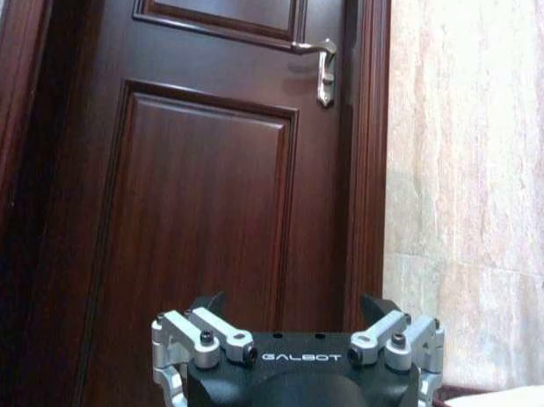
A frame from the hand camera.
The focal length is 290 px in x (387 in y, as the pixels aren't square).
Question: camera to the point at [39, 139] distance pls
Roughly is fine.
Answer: Approximately 59 centimeters

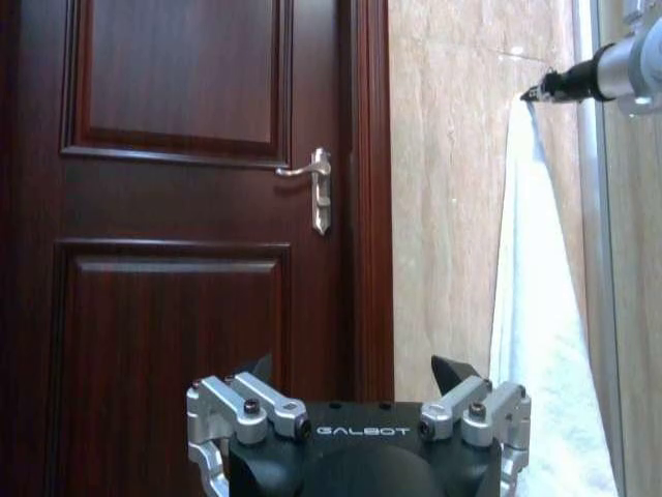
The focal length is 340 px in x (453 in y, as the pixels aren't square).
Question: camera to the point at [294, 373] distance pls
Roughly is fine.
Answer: Approximately 70 centimeters

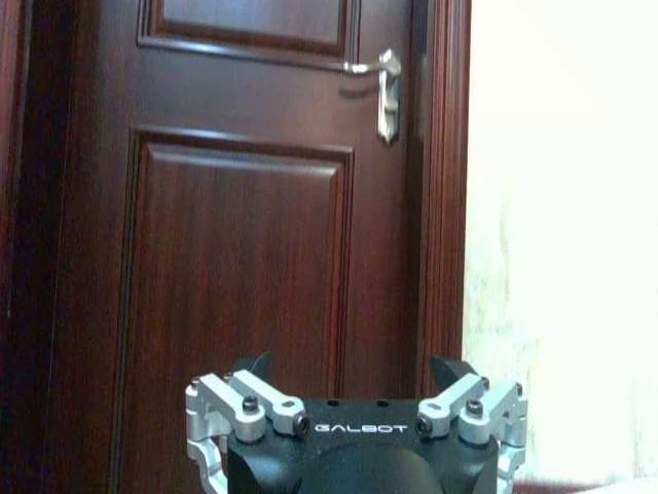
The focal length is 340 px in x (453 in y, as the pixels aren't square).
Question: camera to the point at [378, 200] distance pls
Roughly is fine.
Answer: Approximately 68 centimeters

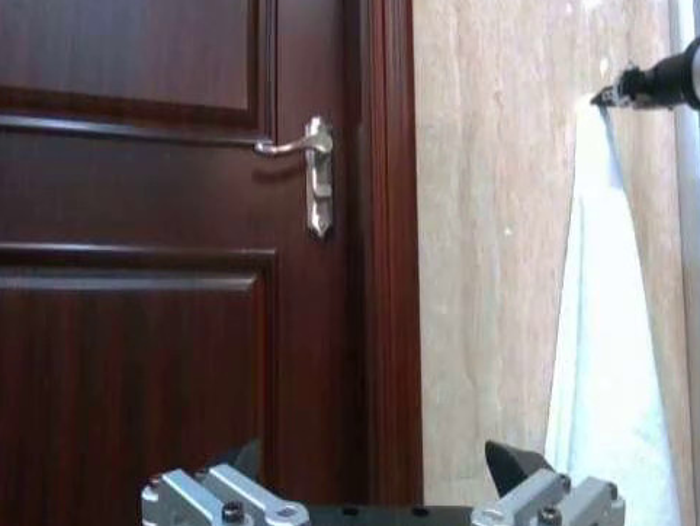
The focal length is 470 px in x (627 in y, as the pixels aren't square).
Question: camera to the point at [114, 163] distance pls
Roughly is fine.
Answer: Approximately 68 centimeters

